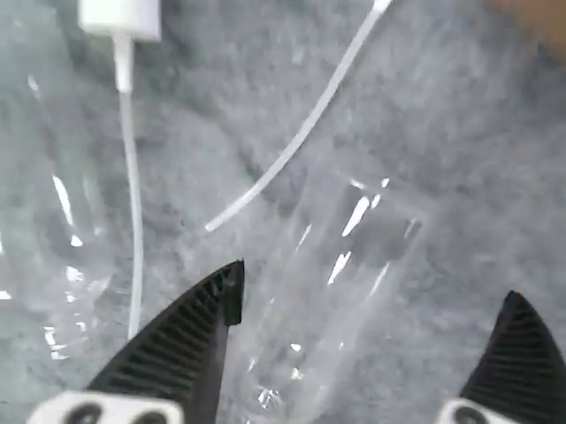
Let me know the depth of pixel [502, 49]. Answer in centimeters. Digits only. 15.6
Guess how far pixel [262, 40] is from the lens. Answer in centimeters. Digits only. 15.2
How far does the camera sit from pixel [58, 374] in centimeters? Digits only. 17.4
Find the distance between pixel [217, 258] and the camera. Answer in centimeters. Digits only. 17.0
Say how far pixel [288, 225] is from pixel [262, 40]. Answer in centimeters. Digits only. 7.3
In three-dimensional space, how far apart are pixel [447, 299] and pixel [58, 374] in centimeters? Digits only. 17.4
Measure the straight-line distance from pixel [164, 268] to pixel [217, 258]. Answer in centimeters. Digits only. 2.3
